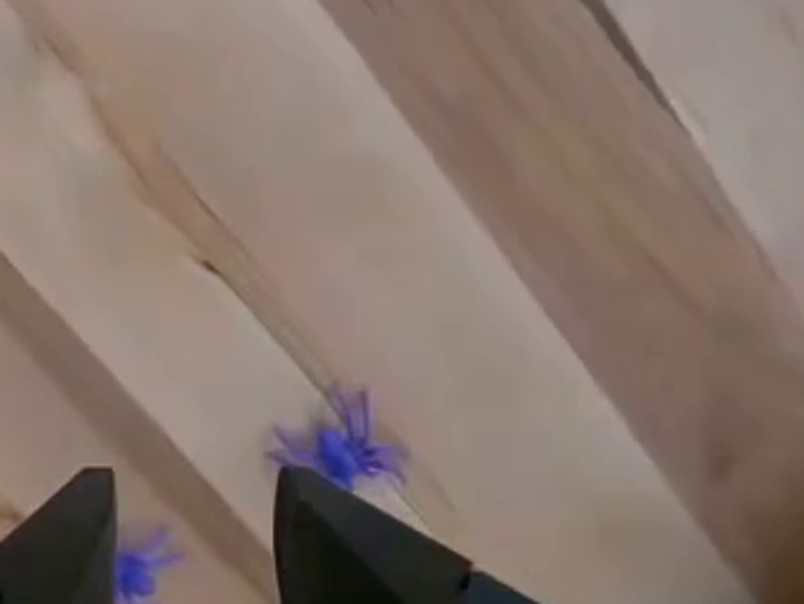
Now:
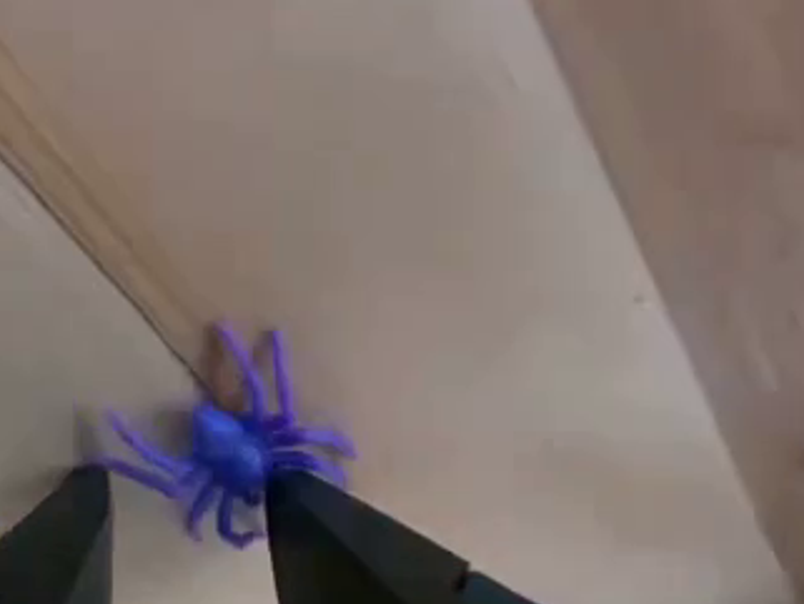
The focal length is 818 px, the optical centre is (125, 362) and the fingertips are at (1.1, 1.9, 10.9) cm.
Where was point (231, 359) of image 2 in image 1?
[341, 399]
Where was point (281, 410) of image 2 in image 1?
[364, 435]
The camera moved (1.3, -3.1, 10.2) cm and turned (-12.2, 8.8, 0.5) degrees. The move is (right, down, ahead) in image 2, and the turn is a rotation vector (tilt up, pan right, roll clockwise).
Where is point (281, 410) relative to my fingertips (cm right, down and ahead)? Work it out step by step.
Match in image 1: (364, 435)
Lens distortion: small
Corrected for the turn = (364, 435) rotated by (12.2, -8.8, -0.5) degrees = (233, 259)
Parallax in y = 259 - 410 = -151 px
Pixels from centre = 259 - 362 = -103 px
Depth = (focal length × move down - pixels from centre × move ahead) / parallax = (818 × (-3.1) - (-103) × 10.2) / (-151) = (-2535.8 - (-1050.6)) / (-151) = -1485.2 / (-151) = 9.8 cm
Right of the camera = (x - centre x) × depth / focal length = (281 - 125) × 9.8 / 818 = 1.9 cm
Down from the camera = (y - centre y) × depth / focal length = (410 - 362) × 9.8 / 818 = 0.6 cm
From the fingertips = (right, down, depth) - fingertips = (1.9, 0.6, 9.8) - (1.1, 1.9, 10.9) = (0.8, -1.3, -1.1) cm
Would the fingertips close on that exact spot? maybe
